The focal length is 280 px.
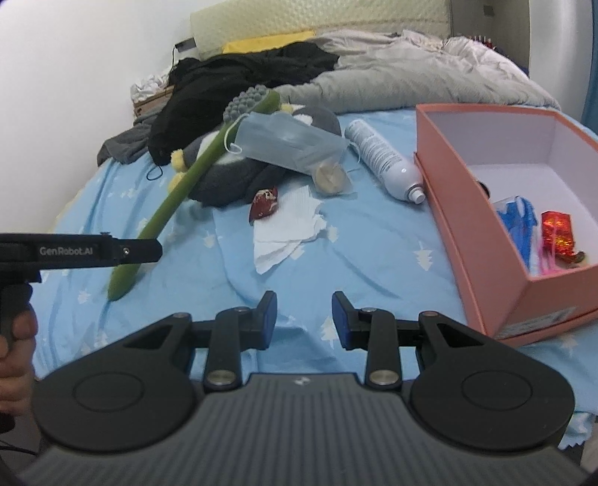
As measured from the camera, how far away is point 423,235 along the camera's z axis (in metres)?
0.339

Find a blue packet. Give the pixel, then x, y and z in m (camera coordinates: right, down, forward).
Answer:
(518,221), at (0.247, -0.011, 0.251)

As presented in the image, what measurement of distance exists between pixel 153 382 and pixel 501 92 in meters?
0.910

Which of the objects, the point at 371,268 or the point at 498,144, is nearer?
the point at 371,268

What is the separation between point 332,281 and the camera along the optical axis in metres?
0.317

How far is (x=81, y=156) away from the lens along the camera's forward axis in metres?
1.158

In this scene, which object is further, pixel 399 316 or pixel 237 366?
pixel 399 316

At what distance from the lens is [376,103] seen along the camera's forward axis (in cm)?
61.8

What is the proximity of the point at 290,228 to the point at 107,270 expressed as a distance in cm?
34.0

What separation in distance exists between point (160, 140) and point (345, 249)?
0.585 meters

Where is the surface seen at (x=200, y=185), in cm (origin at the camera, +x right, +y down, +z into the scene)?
(-16.6, -7.2, 41.9)

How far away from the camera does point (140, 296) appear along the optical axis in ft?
1.151

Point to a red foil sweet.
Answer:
(557, 232)

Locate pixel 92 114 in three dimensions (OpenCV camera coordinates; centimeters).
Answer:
(-127.7, -70.5, 120.3)

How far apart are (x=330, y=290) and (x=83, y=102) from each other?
5.747 ft

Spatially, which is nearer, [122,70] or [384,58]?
[384,58]

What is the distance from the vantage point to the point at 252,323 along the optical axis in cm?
9.1

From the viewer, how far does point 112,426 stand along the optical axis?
0.033 m

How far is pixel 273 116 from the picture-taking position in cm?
39.7
